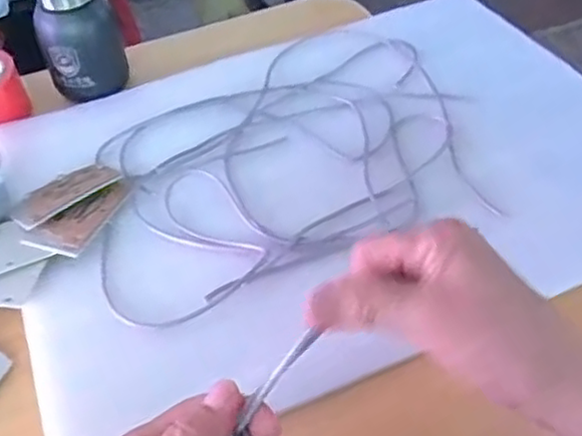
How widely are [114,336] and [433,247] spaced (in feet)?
0.794

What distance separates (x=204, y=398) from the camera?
297mm

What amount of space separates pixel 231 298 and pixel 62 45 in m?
0.317

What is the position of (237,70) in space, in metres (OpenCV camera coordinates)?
(-0.051, -0.141, 0.638)

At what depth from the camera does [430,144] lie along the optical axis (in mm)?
552

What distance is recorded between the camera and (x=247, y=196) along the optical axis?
1.734 ft

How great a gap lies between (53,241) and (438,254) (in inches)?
12.65

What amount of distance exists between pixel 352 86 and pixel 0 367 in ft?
1.252

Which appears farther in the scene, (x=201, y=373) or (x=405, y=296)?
(x=201, y=373)

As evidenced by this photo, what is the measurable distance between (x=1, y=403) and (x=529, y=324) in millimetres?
332

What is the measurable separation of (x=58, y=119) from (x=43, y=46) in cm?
6.8

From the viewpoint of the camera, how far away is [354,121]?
23.07 inches

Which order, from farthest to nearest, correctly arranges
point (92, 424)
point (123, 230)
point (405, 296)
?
1. point (123, 230)
2. point (92, 424)
3. point (405, 296)

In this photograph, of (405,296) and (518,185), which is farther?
(518,185)

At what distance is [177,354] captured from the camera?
16.96 inches

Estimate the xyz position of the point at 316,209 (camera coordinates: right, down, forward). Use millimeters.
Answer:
(20, -6, 513)

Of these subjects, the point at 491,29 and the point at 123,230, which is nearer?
the point at 123,230

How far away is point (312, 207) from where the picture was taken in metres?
0.516

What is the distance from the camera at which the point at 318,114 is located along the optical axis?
0.599 meters

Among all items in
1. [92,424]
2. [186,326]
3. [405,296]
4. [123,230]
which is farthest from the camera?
[123,230]

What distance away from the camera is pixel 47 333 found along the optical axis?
0.446m

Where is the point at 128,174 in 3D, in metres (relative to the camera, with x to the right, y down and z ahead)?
(-0.137, -0.036, 0.562)

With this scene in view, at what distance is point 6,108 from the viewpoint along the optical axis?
25.40 inches
